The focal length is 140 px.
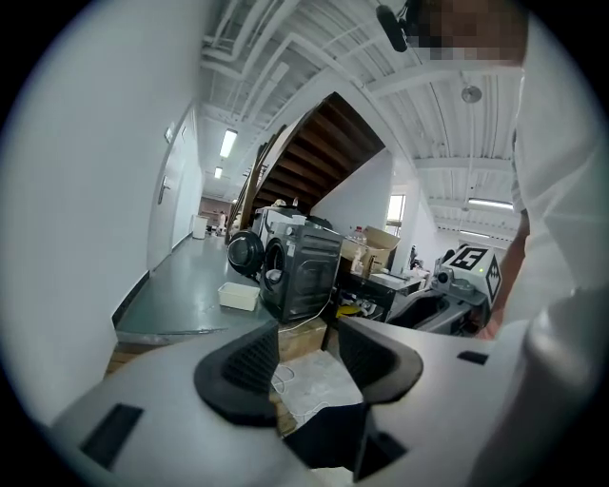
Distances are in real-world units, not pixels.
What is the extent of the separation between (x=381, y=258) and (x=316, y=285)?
85.3 centimetres

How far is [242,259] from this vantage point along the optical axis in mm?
1421

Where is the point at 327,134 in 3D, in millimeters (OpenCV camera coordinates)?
(316, -1618, 1755)

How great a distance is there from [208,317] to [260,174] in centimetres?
262.5

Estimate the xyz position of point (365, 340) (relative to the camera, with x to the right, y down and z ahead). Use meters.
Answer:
(0.032, 0.050, 0.065)

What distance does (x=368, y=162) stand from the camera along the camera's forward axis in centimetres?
219.8

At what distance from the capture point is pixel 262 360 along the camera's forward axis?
0.072m

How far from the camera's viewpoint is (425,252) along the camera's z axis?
3.689 metres

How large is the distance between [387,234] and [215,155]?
4.619 meters

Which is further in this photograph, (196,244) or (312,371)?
(196,244)

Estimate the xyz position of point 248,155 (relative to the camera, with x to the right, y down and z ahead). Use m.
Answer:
(-1.480, -2.356, 3.212)

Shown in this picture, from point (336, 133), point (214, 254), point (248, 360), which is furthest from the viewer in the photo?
point (214, 254)

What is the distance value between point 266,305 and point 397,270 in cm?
236.8

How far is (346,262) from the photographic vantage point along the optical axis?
55.26 inches

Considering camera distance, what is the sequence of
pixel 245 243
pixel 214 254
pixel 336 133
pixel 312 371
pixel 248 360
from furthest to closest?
pixel 214 254
pixel 336 133
pixel 245 243
pixel 312 371
pixel 248 360

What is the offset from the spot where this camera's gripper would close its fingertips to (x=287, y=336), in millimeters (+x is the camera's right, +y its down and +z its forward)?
(-148, 646, 888)

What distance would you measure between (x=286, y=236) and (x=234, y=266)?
31.75 inches

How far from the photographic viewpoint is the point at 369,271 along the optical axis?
146.9 cm

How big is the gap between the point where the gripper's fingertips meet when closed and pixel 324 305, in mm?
1385

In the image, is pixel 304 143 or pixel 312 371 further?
pixel 304 143

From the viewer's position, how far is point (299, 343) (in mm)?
1073

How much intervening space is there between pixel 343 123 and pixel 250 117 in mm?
1413

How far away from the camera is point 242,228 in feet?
8.383

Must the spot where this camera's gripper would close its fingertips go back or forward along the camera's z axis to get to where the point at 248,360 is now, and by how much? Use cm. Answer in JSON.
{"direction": "back", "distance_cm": 4.8}

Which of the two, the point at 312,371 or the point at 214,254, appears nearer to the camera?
the point at 312,371

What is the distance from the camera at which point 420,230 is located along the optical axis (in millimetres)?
3771

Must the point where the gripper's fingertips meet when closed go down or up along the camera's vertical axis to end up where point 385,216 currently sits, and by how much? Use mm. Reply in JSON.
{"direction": "up", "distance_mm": 506}
